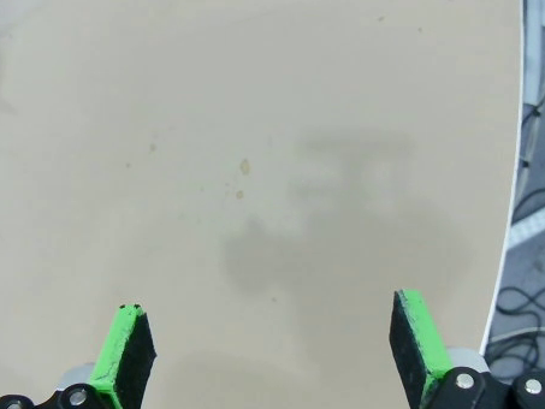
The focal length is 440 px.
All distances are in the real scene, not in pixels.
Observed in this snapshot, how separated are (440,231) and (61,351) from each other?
361 mm

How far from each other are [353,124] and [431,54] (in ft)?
0.30

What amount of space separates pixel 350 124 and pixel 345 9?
0.321 feet

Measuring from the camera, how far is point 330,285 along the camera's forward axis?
35.0cm

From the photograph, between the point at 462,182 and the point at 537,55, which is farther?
the point at 537,55

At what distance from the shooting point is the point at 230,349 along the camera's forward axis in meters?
0.36

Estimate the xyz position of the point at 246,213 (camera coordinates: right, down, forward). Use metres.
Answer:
(-0.021, 0.007, 0.348)

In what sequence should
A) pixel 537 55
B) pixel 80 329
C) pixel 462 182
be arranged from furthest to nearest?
pixel 537 55, pixel 80 329, pixel 462 182

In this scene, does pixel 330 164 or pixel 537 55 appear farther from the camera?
pixel 537 55

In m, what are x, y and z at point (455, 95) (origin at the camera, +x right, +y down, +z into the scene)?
(0.152, -0.090, 0.333)

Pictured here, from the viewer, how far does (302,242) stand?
348 millimetres

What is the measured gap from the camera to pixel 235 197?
348mm

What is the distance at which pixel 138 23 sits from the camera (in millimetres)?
340

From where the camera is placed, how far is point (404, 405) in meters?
0.35

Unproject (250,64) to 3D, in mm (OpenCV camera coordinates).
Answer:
(-17, -113, 339)

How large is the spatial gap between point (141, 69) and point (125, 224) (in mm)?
132

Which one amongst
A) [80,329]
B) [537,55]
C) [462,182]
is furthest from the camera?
[537,55]

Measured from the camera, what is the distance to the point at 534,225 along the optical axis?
1135 mm

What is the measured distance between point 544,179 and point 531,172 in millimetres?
54

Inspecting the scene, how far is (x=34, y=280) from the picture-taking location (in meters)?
0.36

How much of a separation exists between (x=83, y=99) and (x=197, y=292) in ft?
0.64

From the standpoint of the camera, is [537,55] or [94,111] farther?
[537,55]

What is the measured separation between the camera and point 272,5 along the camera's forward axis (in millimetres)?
334
